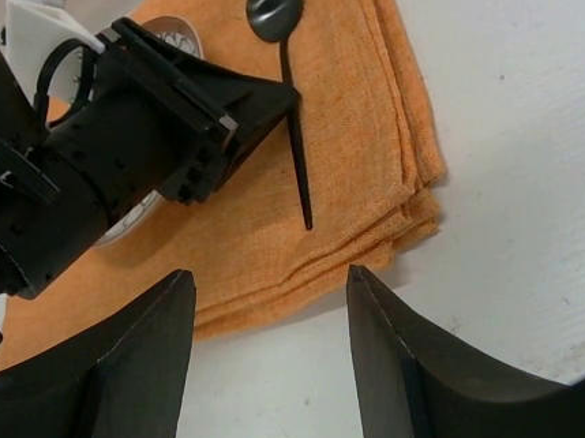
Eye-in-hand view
1. Identify whichever of the spot at 472,163 and the spoon seen at 293,138 lies farther from the camera.
the spoon seen at 293,138
2. The spot at 282,298 — depth?
31.3 cm
3. How much distance separates the camera from the spot at 473,272?
25.9 cm
4. How far does the camera sit from the spot at 131,187?
27.2 cm
